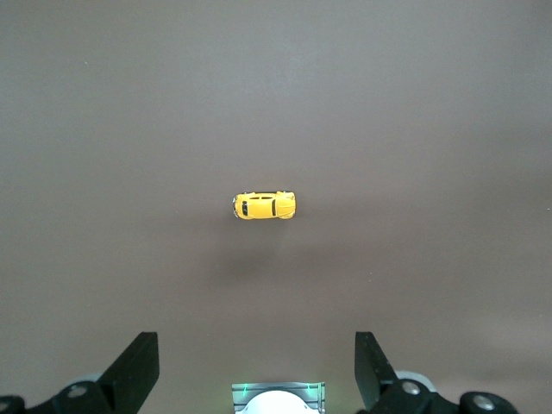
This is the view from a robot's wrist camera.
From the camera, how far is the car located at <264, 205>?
22.5 in.

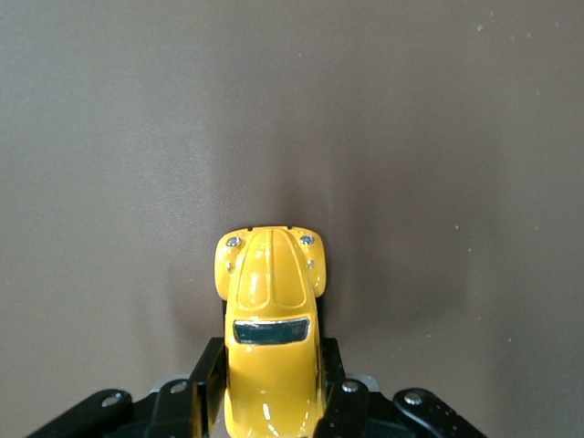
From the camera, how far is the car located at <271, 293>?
5.4 in.

